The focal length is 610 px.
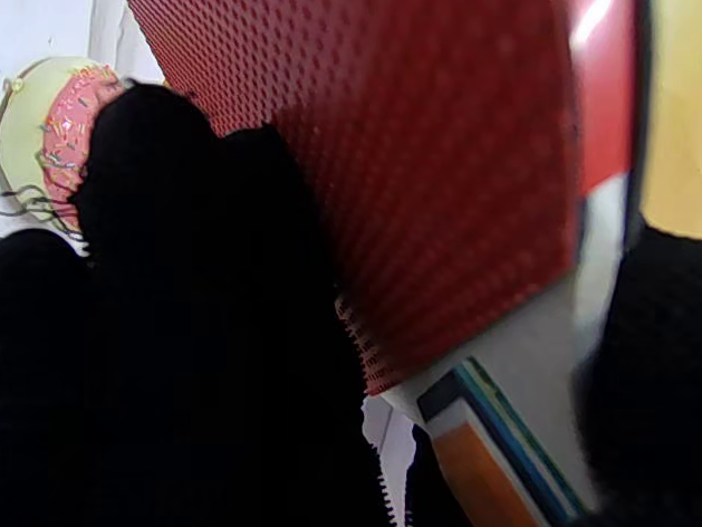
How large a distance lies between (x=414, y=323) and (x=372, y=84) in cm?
3.5

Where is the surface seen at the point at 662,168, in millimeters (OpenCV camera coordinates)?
(244, -75, 488)

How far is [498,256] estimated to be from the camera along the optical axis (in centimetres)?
7.1

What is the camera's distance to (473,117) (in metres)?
0.064

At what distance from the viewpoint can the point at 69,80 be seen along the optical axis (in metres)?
0.279

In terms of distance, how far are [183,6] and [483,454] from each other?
100 mm

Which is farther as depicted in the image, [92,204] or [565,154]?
[92,204]

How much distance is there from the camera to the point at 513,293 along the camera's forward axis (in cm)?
7.2

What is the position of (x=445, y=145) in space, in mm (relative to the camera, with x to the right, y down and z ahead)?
(11, -13, 70)

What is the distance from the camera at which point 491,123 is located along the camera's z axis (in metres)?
0.063

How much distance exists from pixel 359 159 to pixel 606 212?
0.117 feet

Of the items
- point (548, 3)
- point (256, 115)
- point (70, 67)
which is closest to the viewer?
point (548, 3)

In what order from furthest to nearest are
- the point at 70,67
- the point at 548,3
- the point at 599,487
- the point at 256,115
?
the point at 70,67, the point at 256,115, the point at 599,487, the point at 548,3

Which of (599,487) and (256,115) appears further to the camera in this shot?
(256,115)

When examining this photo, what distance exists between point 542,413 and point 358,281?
1.43 inches

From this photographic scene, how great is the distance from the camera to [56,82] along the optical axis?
277 mm

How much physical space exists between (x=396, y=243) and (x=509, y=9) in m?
0.038

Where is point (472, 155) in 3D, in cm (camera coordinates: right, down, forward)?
(1.3, -1.2, 6.7)

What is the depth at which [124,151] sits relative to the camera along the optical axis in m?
0.091

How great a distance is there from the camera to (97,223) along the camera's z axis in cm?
9.0

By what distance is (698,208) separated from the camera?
48.2cm

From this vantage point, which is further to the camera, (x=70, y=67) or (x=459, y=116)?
(x=70, y=67)

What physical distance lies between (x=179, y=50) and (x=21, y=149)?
6.80 inches
